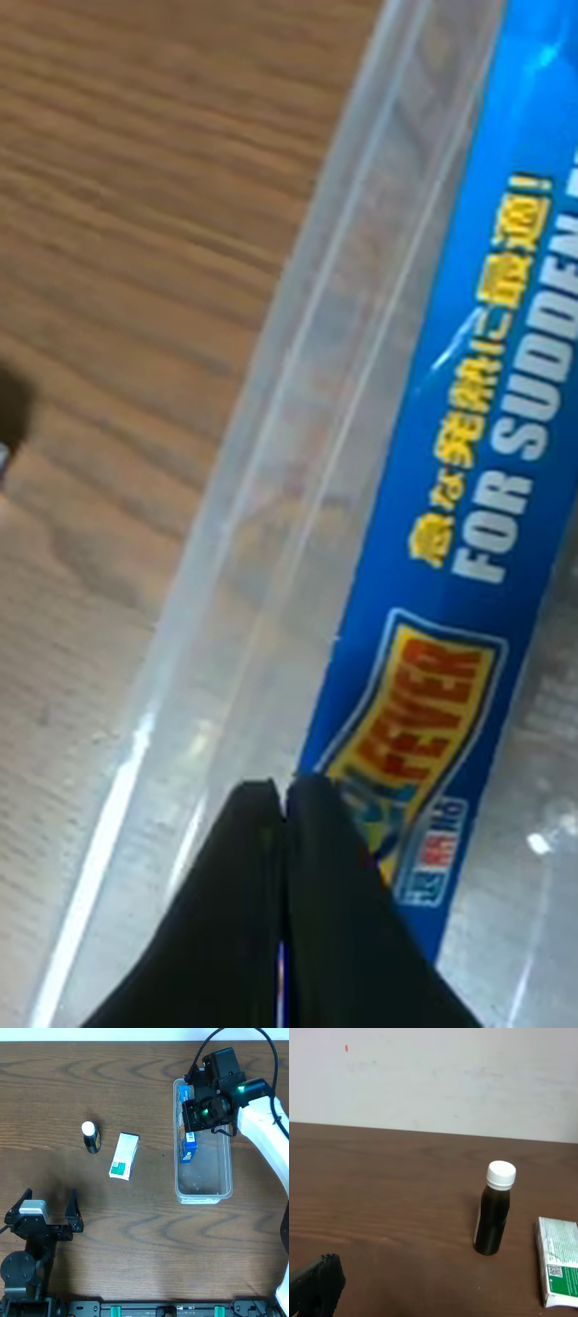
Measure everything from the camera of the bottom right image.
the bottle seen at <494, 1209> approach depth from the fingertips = 166 millimetres.
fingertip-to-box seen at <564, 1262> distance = 220 millimetres.
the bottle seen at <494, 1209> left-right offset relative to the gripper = Right by 37 millimetres.
